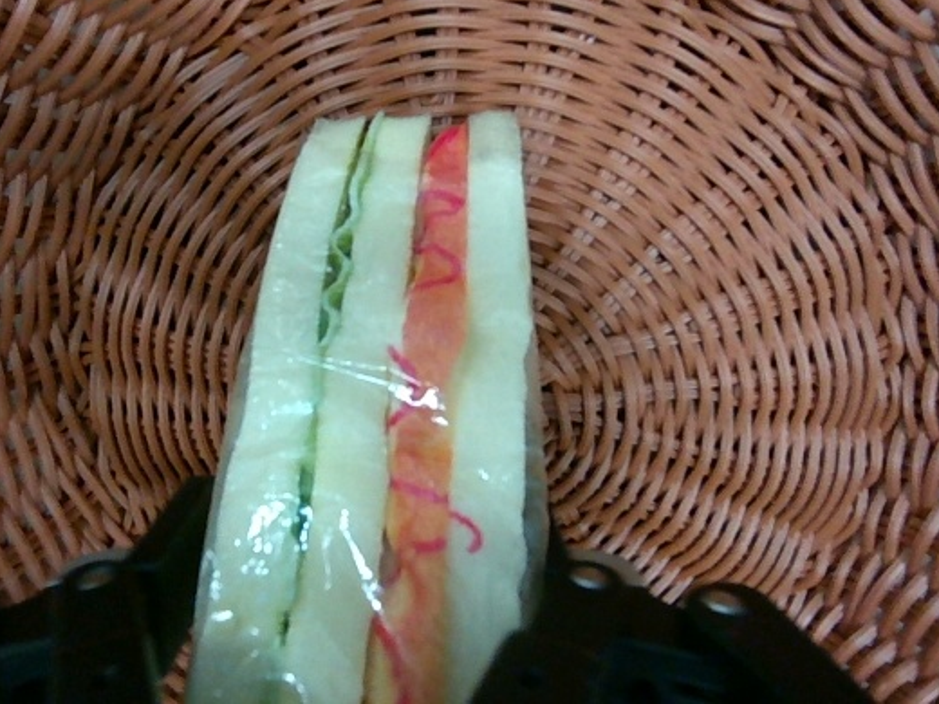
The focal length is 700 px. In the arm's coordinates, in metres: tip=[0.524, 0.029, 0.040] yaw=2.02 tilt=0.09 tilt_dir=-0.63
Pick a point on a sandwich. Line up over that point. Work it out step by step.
Sandwich: pixel (398, 417)
Where the gripper would land: (383, 452)
Error right in the picture: about 0.012 m
Error up in the picture: about 0.039 m
Picture right, in the arm's axes = (cos(yaw), sin(yaw)) = (cos(2.02), sin(2.02)) = (-0.434, 0.901)
Picture up, in the arm's axes = (-sin(yaw), cos(yaw)) = (-0.901, -0.434)
Move = error right * picture right + error up * picture up = 0.012 * (-0.434, 0.901) + 0.039 * (-0.901, -0.434) = (-0.040, -0.006) m
Target = tip + move = (0.524, 0.029) + (-0.040, -0.006) = (0.484, 0.023) m
Length of the move = sqrt((-0.040)^2 + (-0.006)^2) = 0.040 m
Lined up to begin with (within 0.02 m)? 0.040 >= 0.02, so no
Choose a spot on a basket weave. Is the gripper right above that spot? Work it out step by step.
Basket weave: pixel (73, 197)
Where the gripper would land: (383, 452)
Error right in the picture: about -0.080 m
Error up in the picture: about 0.070 m
Picture right, in the arm's axes = (cos(yaw), sin(yaw)) = (cos(2.02), sin(2.02)) = (-0.434, 0.901)
Picture up, in the arm's axes = (-sin(yaw), cos(yaw)) = (-0.901, -0.434)
Move = error right * picture right + error up * picture up = -0.080 * (-0.434, 0.901) + 0.070 * (-0.901, -0.434) = (-0.028, -0.102) m
Target = tip + move = (0.524, 0.029) + (-0.028, -0.102) = (0.496, -0.073) m
Length of the move = sqrt((-0.028)^2 + (-0.102)^2) = 0.106 m
Lined up (within 0.02 m)? 0.106 >= 0.02, so no
